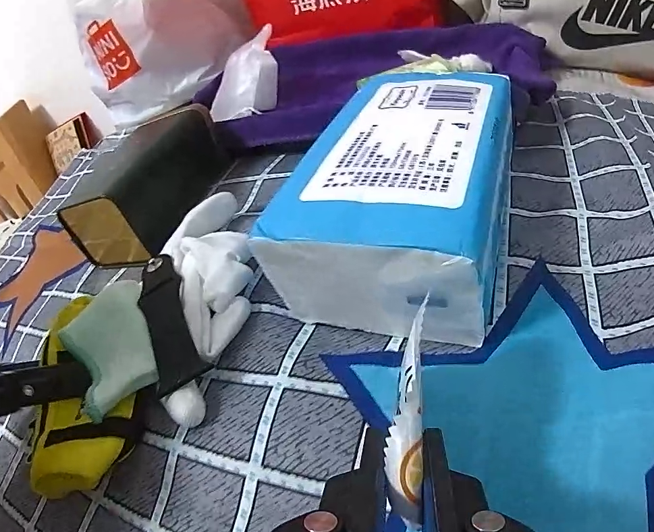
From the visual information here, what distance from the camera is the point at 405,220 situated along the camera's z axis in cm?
14.0

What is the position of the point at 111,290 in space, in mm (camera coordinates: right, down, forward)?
(-118, 9, 205)

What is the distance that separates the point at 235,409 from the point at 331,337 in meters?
0.05

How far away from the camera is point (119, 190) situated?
0.24 metres

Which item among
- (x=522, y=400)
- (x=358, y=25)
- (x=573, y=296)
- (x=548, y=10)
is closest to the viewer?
(x=522, y=400)

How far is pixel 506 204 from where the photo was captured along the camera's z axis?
21.0 cm

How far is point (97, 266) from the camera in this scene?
11.77 inches

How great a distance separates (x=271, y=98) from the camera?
389 mm

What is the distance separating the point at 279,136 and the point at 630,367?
10.81 inches

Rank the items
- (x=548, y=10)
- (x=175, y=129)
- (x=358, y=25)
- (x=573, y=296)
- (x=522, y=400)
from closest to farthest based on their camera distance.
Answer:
(x=522, y=400)
(x=573, y=296)
(x=175, y=129)
(x=548, y=10)
(x=358, y=25)

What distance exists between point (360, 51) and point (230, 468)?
43.3 centimetres

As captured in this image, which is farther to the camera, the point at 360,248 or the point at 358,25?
the point at 358,25

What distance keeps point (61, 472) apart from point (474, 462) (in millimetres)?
173

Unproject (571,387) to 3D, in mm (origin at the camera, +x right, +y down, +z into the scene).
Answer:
(90, 43, 129)

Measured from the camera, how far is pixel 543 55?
0.35 meters

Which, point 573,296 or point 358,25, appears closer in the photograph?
point 573,296

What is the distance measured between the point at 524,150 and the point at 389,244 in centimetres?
17.3

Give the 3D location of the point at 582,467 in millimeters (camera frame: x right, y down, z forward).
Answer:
(83, 65, 106)

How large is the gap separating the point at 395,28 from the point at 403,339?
39.4 centimetres

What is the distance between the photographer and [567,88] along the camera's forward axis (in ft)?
1.02

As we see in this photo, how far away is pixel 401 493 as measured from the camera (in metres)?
0.09

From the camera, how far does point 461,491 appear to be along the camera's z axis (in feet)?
0.27
